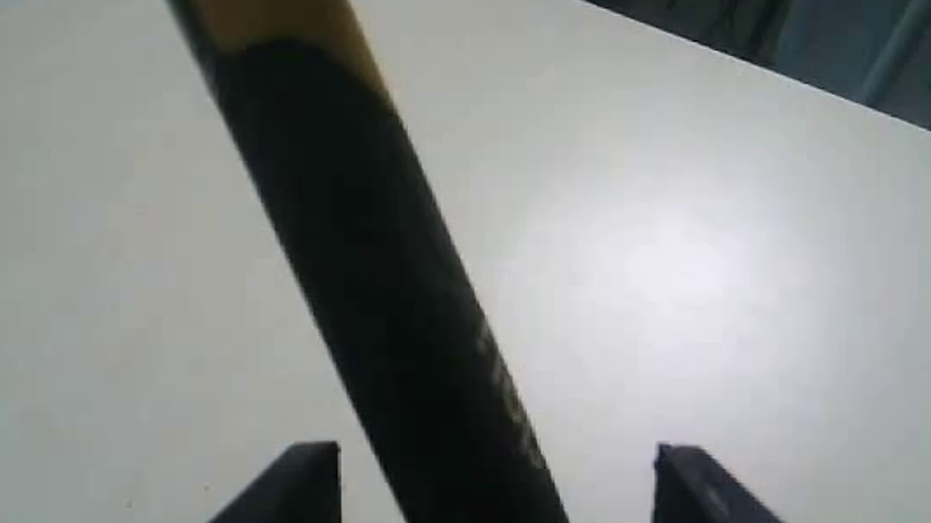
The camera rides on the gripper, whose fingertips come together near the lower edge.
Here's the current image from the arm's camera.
(1) from the fingertips, is the black sleeve under 10 centimetres away
Answer in JSON.
Solution: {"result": true}
